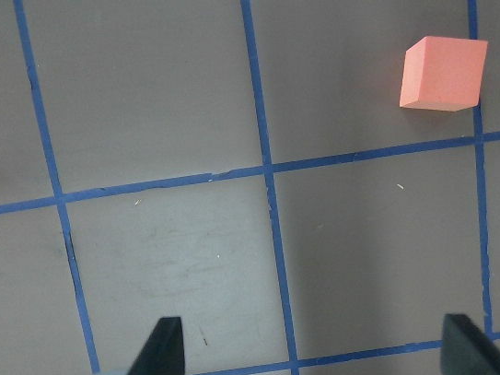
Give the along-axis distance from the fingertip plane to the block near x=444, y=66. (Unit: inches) I'd say 11.5 in.
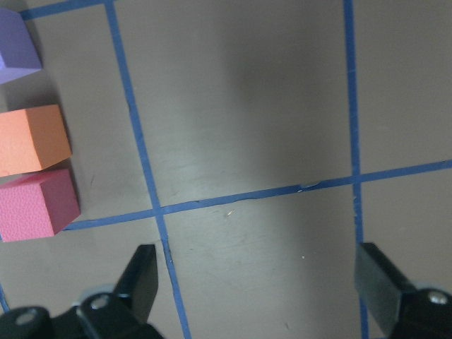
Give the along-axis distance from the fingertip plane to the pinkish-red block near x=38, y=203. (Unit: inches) I'd say 6.8 in.
